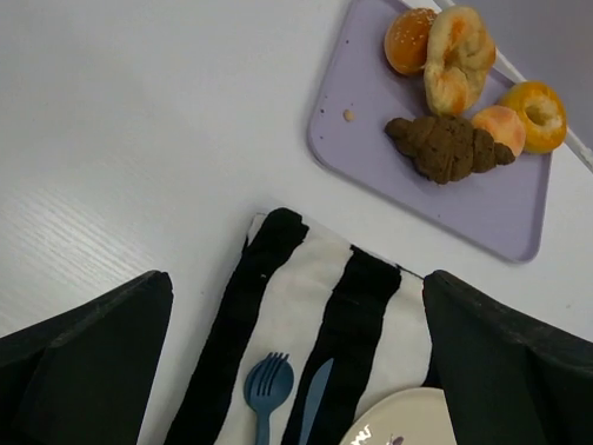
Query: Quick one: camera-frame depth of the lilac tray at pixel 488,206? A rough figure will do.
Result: Roughly 20 inches
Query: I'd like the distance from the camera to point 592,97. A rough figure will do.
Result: Roughly 22 inches
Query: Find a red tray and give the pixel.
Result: Can't see any red tray
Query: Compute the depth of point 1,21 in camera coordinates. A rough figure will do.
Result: Roughly 13 inches
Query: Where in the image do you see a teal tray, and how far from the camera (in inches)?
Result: No teal tray in this image
